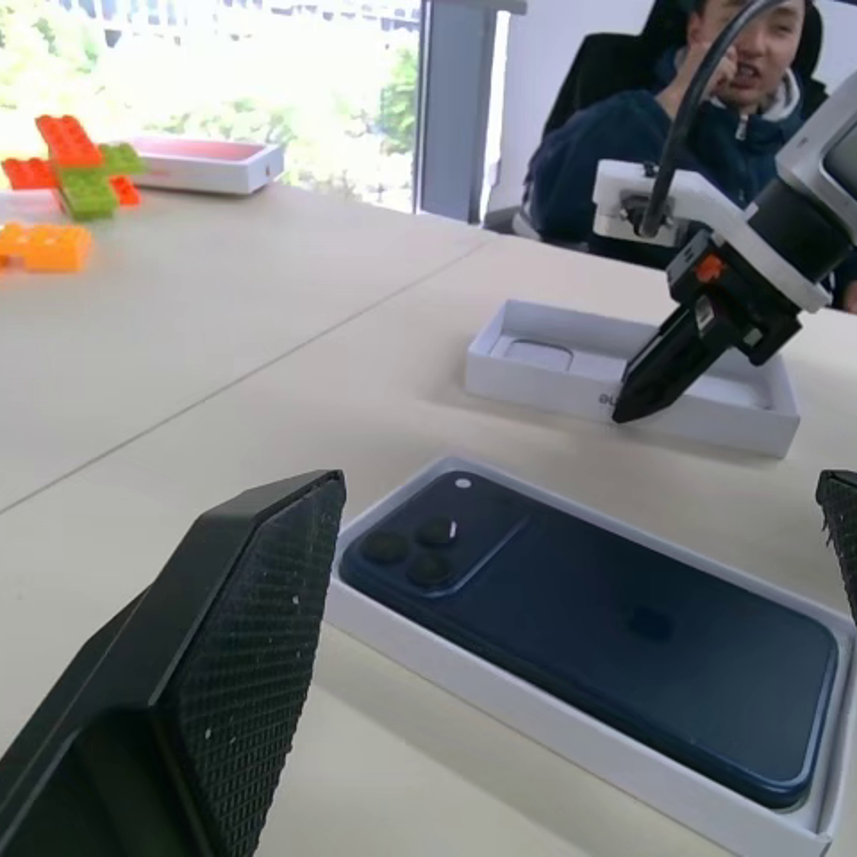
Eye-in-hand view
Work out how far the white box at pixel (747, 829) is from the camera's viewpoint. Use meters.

0.181

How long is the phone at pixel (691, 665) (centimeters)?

15.5

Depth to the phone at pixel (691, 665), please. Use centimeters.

21.6

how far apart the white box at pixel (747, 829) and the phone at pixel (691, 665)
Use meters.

0.047

